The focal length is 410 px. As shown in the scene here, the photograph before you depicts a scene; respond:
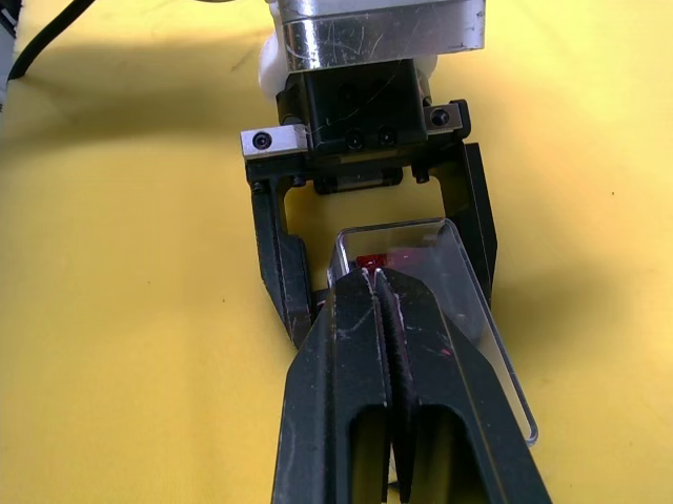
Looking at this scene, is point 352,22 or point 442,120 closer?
point 352,22

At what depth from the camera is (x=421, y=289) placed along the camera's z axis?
3.17 inches

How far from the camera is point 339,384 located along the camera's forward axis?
0.06 meters

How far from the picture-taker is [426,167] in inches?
6.56

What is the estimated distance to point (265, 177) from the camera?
14.3 cm

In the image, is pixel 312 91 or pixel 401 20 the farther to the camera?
pixel 312 91

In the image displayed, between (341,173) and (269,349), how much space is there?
0.07 m

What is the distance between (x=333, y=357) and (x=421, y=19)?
0.239 ft

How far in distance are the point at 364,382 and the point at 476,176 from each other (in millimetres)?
112

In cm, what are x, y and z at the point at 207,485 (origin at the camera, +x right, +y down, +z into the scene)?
(-4.0, 7.4, 12.7)

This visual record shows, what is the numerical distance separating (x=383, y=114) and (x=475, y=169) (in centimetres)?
4.4

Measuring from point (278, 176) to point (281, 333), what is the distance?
0.183 ft

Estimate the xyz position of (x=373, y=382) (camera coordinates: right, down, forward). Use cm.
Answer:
(0.6, 2.0, 6.0)

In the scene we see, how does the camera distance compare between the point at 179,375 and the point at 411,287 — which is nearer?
the point at 411,287

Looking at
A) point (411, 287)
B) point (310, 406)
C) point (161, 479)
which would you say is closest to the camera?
point (310, 406)

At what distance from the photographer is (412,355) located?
0.06 meters

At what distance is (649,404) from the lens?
0.14 metres

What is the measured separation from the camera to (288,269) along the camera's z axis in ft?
0.45

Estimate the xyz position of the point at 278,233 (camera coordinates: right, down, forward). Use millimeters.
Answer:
(-20, -5, 142)

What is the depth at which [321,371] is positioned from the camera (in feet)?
0.21

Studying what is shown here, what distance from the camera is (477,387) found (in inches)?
2.43

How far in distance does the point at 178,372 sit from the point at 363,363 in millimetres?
101

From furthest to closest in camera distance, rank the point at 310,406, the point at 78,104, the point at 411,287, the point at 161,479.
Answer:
the point at 78,104 > the point at 161,479 > the point at 411,287 > the point at 310,406
